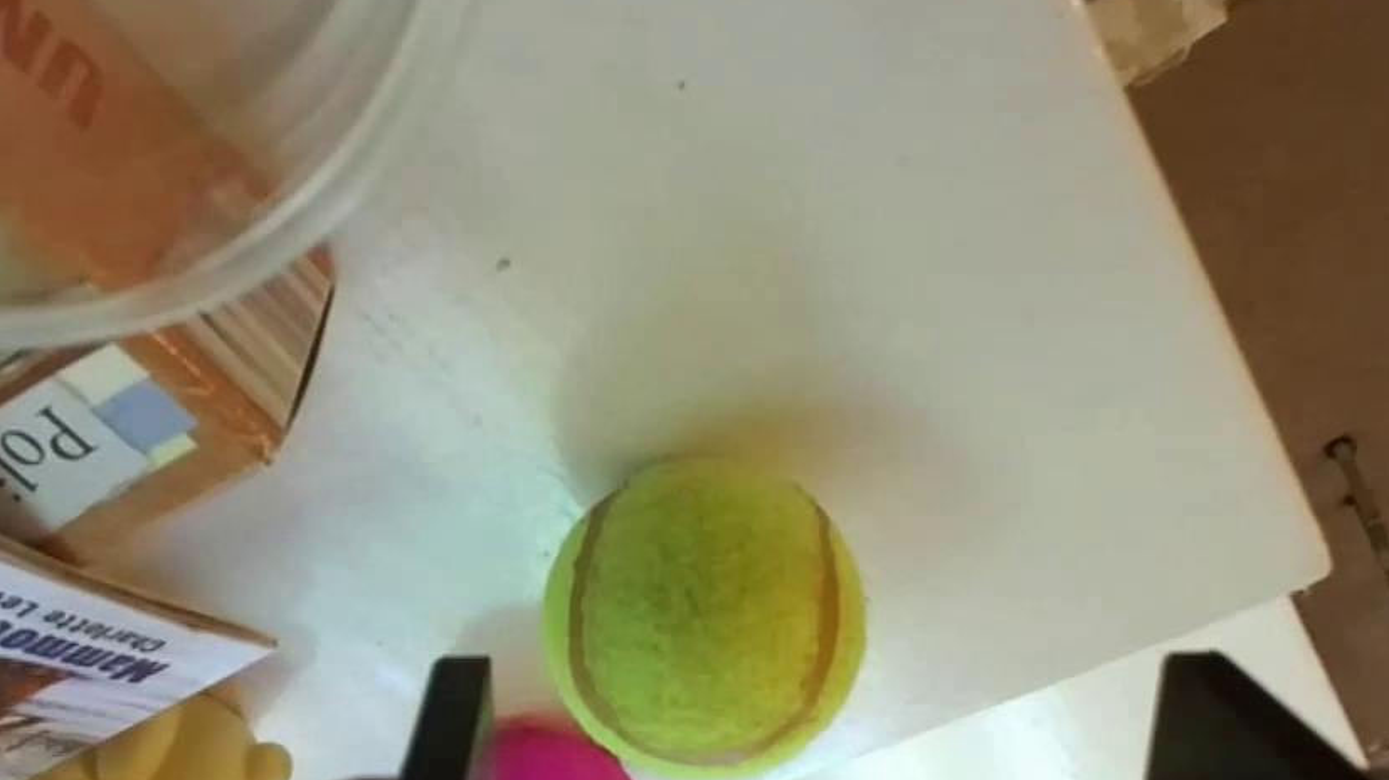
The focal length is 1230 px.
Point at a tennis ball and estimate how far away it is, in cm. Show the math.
Location: (705, 602)
Endpoints: (543, 617), (863, 617)
Apparent size = 863 - 543 = 320 px
True size ≈ 6.0 cm
Depth = focal length · true size / apparent size = 1230 · 6.0 / 320 = 23.1 cm
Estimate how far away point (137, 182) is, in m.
0.18
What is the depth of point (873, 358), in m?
0.24
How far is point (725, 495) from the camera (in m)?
0.23
